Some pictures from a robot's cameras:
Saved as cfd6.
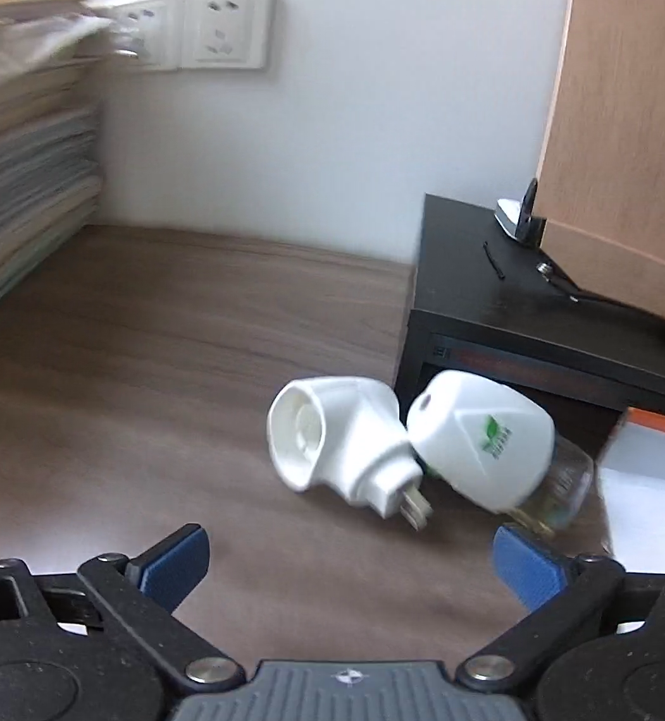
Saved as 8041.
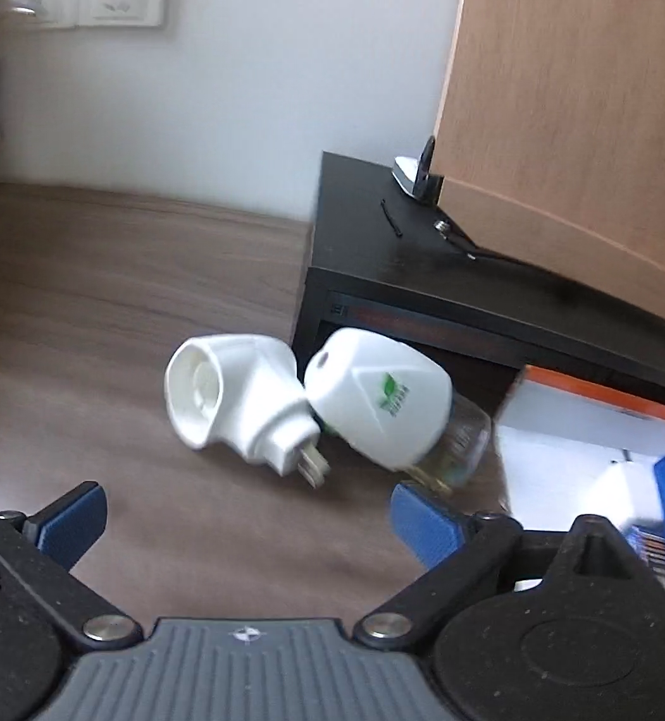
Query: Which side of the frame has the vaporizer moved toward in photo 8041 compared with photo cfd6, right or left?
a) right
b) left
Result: b
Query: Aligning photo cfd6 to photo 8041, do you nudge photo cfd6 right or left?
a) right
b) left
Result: b
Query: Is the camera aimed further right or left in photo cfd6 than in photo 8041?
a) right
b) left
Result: b
